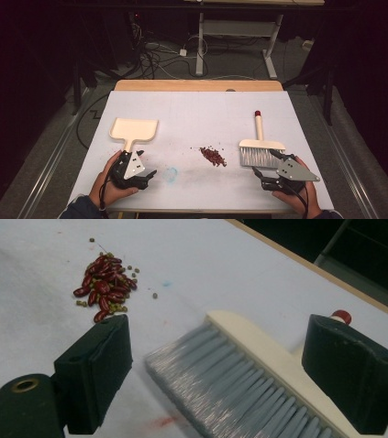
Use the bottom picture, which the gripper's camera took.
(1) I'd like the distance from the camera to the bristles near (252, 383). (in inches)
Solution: I'd estimate 6.7 inches.
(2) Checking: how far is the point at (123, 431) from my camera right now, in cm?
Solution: Its depth is about 14.2 centimeters.
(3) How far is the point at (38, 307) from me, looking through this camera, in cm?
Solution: Approximately 18.7 centimeters.
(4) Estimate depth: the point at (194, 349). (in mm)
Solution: 187 millimeters or so.
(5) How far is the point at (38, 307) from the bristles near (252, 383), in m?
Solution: About 0.172 meters.
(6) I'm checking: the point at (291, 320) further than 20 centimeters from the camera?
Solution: yes
